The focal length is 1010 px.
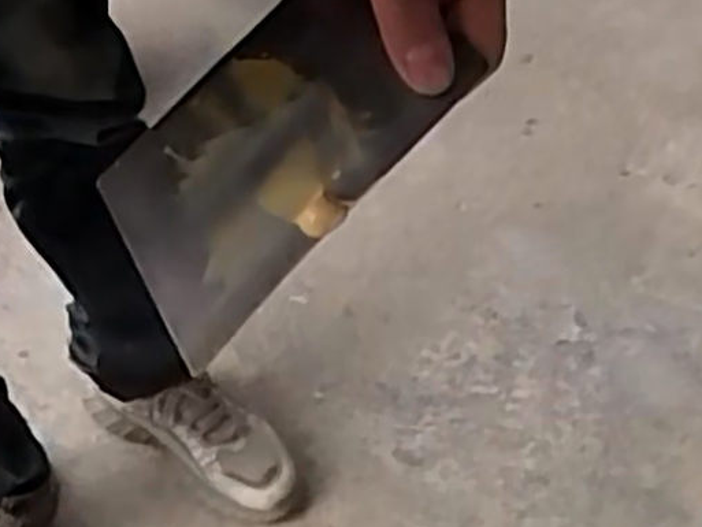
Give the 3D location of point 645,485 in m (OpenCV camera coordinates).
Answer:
(0.293, 0.221, 1.026)

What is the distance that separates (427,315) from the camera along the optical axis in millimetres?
1160

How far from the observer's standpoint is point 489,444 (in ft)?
3.45

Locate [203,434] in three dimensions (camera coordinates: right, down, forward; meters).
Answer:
(-0.141, 0.163, 0.960)

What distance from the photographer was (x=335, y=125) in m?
0.34

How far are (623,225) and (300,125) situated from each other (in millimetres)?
1011

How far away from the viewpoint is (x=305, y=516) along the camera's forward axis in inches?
38.63

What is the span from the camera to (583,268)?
122.3cm

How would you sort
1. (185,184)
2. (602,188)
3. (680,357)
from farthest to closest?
(602,188)
(680,357)
(185,184)

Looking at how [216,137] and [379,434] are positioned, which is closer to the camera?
[216,137]

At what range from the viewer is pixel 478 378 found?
1.10 meters

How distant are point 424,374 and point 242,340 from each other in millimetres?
206

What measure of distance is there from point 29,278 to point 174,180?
915 mm

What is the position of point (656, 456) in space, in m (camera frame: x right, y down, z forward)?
(0.311, 0.197, 1.050)

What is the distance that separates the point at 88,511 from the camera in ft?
3.25

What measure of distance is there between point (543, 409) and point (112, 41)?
1.947 feet

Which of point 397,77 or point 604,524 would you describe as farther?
point 604,524

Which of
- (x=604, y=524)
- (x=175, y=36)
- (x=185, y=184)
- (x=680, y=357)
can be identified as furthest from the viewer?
(x=175, y=36)

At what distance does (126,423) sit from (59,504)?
0.335 ft

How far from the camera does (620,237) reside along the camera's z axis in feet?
4.15

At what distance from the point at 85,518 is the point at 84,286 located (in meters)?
0.25

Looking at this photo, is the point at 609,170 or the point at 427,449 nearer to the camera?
the point at 427,449

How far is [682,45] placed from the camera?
1537mm
